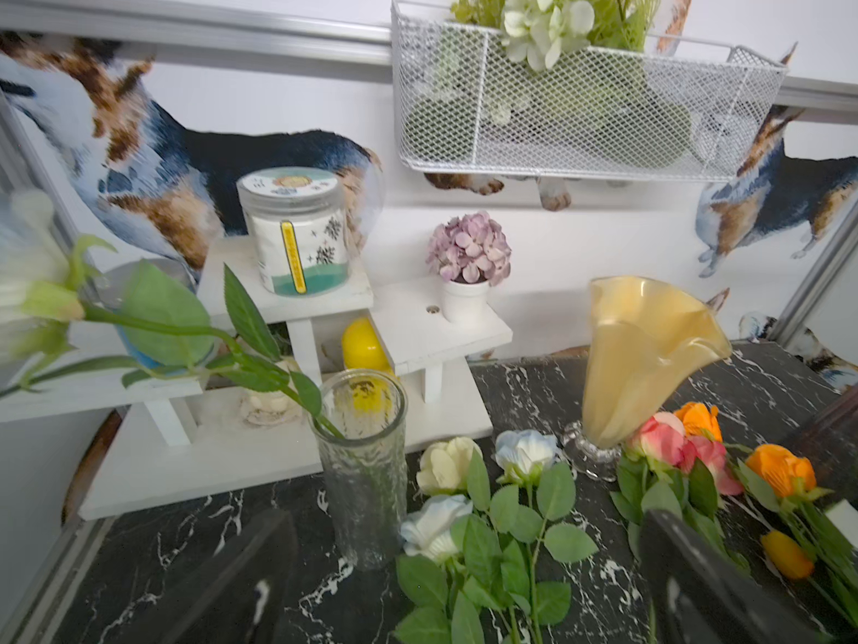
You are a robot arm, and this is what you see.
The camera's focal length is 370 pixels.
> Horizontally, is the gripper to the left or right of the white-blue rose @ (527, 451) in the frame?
Left.
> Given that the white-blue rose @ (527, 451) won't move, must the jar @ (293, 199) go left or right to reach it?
Right.
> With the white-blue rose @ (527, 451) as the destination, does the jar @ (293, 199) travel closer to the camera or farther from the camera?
Farther.
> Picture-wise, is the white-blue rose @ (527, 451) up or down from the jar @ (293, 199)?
Down.
